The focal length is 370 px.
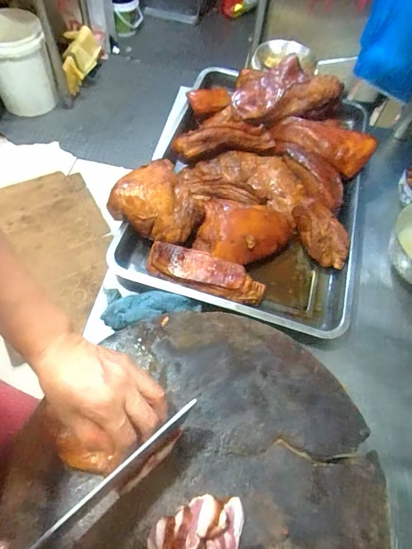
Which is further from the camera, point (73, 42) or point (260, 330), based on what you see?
point (73, 42)

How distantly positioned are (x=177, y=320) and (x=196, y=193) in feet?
0.910

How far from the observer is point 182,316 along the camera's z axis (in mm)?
519

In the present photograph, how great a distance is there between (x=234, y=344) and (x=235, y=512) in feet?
0.629

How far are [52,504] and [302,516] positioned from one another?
270mm

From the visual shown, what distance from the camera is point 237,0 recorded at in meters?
2.208

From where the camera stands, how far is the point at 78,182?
171.7 centimetres

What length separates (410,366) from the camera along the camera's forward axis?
58.2cm

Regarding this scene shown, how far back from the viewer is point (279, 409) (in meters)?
0.468

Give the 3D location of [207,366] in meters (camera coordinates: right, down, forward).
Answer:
(0.002, 0.120, 0.489)

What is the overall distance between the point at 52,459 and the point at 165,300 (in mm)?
246

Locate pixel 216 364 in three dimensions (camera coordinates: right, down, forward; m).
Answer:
(0.013, 0.119, 0.491)

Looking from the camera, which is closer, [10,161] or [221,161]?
[221,161]

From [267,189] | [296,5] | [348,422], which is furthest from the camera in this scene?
[296,5]

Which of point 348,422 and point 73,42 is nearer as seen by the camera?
point 348,422

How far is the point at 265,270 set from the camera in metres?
0.636

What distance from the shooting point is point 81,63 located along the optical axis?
1960mm

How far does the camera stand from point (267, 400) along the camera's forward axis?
1.553 feet

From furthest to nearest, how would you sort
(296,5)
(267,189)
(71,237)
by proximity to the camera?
(296,5), (71,237), (267,189)

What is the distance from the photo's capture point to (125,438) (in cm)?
37.5

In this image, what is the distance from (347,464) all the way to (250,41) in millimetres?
2312

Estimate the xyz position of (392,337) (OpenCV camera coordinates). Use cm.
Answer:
(30.0, 10.2, 60.2)

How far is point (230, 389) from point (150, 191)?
340 millimetres
